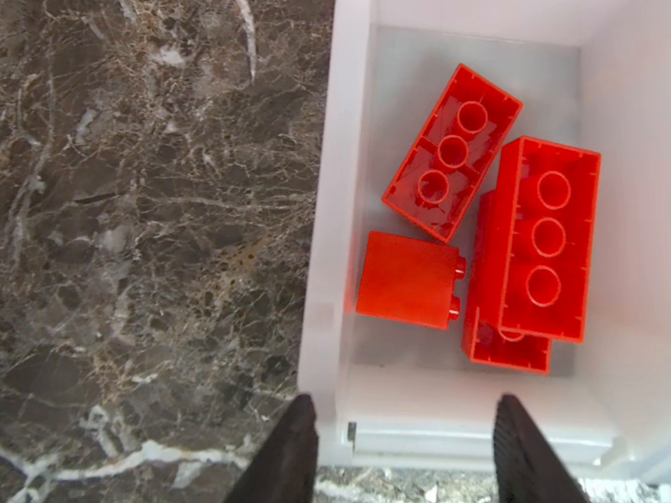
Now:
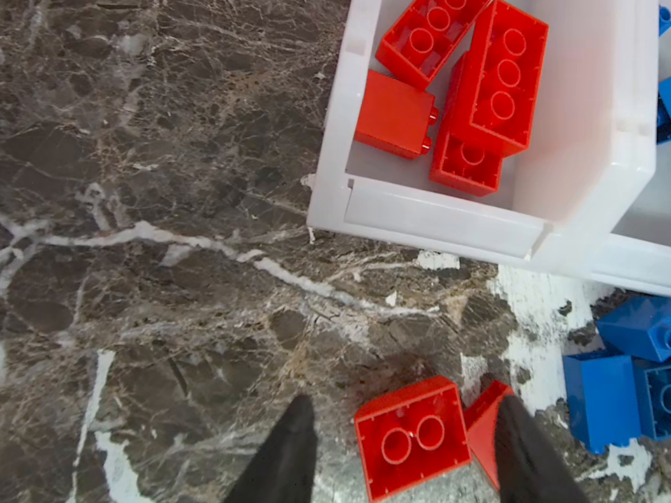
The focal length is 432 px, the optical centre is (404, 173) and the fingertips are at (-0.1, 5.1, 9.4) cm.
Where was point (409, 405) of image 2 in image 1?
out of view
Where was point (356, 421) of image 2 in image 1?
out of view
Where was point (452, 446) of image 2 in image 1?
out of view
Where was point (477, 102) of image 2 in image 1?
[507, 283]
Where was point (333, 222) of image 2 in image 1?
[342, 458]
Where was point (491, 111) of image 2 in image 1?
[527, 298]
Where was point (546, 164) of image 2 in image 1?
[613, 338]
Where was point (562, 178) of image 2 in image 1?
[637, 379]
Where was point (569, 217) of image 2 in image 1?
[650, 439]
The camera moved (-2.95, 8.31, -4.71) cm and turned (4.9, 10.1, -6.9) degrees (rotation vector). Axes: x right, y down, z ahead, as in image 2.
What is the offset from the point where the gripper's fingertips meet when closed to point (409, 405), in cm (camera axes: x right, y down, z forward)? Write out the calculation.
Match in image 1: out of view, so can't triangulate
Depth ≈ 19.7 cm
Right of the camera ≈ 0.2 cm
Down from the camera ≈ 9.9 cm
From the fingertips = (right, down, depth) - fingertips = (0.2, 9.9, 19.7) - (-0.1, 5.1, 9.4) = (0.3, 4.8, 10.3) cm
Would the fingertips close on that exact spot? no
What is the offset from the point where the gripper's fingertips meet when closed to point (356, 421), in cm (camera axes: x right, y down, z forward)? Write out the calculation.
Match in image 1: out of view, so can't triangulate
Depth ≈ 18.1 cm
Right of the camera ≈ -2.0 cm
Down from the camera ≈ 9.7 cm
From the fingertips = (right, down, depth) - fingertips = (-2.0, 9.7, 18.1) - (-0.1, 5.1, 9.4) = (-1.9, 4.6, 8.7) cm
Would the fingertips close on that exact spot? no
